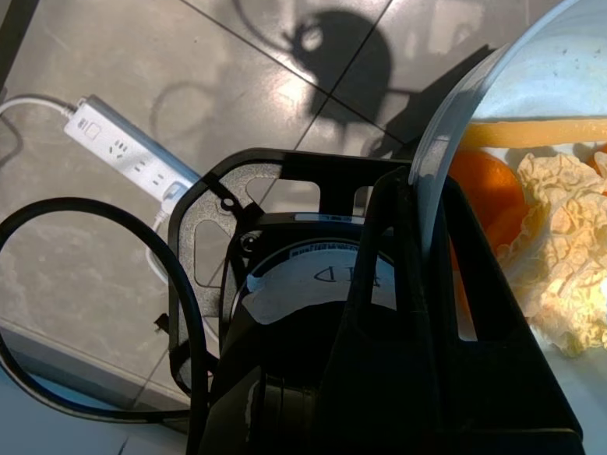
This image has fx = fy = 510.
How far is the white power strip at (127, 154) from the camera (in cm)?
69.8
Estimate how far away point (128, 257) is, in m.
0.779
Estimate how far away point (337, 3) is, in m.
0.664
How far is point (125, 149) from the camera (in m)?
0.682
